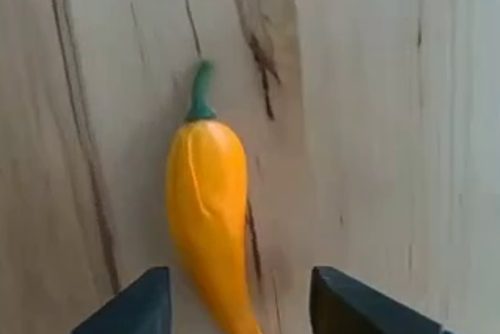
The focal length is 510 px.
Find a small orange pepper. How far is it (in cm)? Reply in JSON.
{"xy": [214, 224], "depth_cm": 10.5}
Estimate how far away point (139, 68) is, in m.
0.111
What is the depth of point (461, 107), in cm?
10.6
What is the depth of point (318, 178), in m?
0.111
